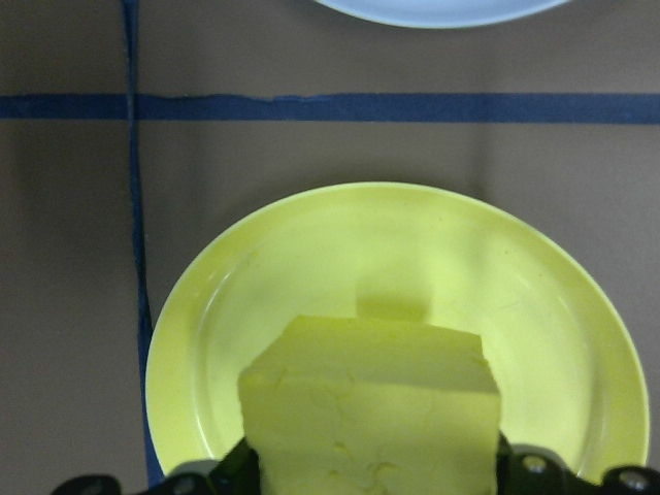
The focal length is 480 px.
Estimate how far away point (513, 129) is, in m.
0.172
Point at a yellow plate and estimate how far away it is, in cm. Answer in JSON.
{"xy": [557, 310], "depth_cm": 17.7}
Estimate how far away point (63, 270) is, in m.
0.216
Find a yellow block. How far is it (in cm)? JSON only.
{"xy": [371, 414], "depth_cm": 11.7}
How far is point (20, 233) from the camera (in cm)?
21.5
